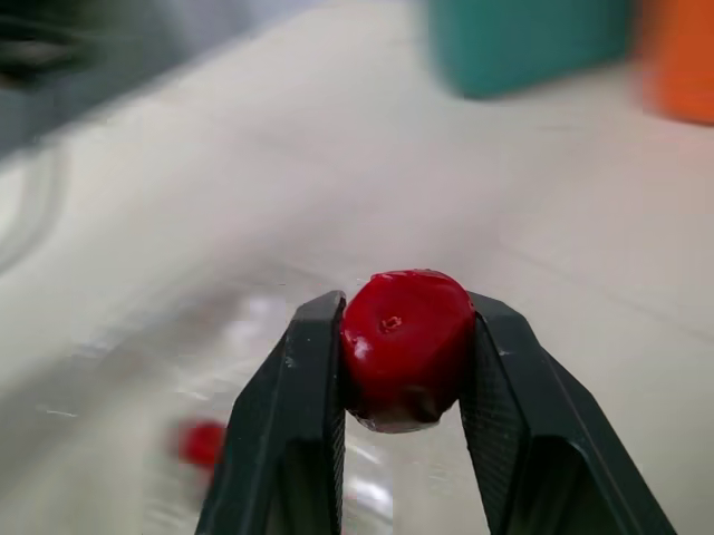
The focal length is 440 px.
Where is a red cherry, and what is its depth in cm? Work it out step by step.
Pixel: (407, 326)
Opposite edges: (407, 271), (407, 430)
Apparent span = 430 - 271 = 159 px
Physical span ≈ 2.9 cm
Distance = focal length × physical span / apparent span = 440 × 2.9 / 159 = 8.0 cm
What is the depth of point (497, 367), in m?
0.067
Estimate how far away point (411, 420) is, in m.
0.076
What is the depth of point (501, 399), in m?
0.064
